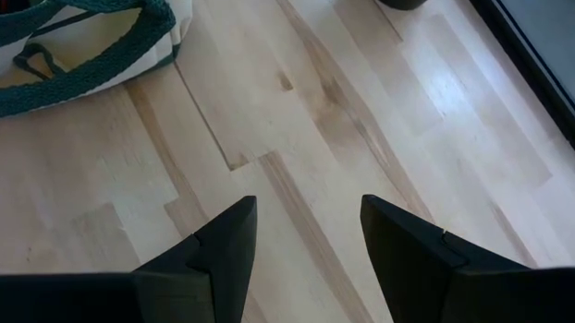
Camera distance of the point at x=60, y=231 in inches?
8.1 inches
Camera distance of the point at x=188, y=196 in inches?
9.2 inches
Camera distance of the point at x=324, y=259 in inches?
9.6 inches
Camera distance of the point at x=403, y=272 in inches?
3.1 inches
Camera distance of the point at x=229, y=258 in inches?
2.7 inches
